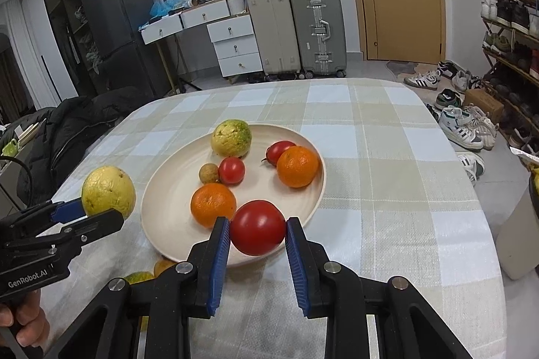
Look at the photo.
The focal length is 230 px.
Question: If the red tomato at pixel 258,226 and the guava were towed in a line straight toward the camera, would the red tomato at pixel 258,226 be in front?
Answer: yes

Question: Stretching a string straight from the camera to each, which of the guava or the red tomato at pixel 258,226 needs more string?
Answer: the guava

